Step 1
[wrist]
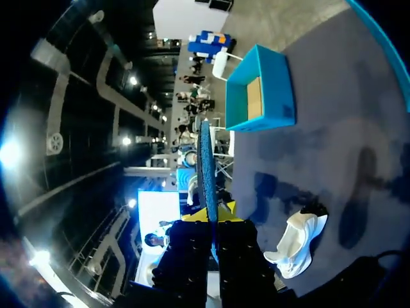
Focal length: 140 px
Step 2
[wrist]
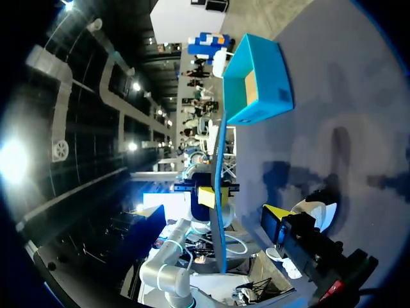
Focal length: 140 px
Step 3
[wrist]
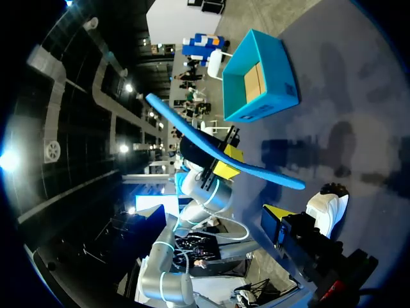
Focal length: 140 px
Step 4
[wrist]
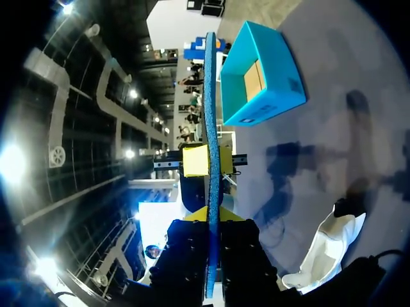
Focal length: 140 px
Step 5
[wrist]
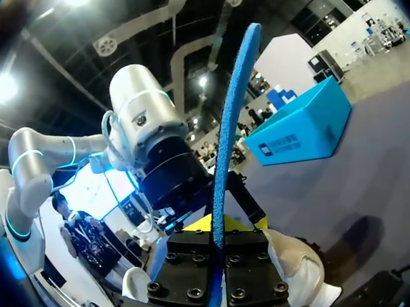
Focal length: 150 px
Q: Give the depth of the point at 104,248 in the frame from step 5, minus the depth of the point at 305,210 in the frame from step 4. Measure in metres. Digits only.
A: 0.71
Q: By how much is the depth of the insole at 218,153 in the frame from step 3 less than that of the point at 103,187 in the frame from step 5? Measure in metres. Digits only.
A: 1.34
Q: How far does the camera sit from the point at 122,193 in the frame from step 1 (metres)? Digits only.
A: 5.09
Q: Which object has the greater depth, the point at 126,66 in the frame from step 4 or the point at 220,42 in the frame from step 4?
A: point at 126,66 in the frame from step 4
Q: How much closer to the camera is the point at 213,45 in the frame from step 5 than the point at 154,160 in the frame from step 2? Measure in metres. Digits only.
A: 1.59
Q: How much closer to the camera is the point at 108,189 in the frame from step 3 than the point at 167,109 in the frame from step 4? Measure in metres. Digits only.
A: 2.54
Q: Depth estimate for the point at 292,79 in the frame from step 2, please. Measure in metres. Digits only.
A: 0.34
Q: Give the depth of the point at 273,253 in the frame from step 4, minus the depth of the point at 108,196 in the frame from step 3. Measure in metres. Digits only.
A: -3.90
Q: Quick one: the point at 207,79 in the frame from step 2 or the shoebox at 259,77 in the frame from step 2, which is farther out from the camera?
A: point at 207,79 in the frame from step 2
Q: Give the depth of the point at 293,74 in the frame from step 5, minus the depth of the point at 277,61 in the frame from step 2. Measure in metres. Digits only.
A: 4.22
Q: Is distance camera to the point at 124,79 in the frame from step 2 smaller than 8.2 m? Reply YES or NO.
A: YES
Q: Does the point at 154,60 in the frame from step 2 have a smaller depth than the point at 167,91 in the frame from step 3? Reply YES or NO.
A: YES
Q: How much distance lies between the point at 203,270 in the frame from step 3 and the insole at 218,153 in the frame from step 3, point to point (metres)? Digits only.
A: 2.97
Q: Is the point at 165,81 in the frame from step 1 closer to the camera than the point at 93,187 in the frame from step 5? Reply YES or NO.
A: NO
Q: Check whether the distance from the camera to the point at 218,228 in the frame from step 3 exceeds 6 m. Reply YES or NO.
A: NO
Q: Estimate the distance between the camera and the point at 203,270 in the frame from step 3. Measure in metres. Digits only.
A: 2.03
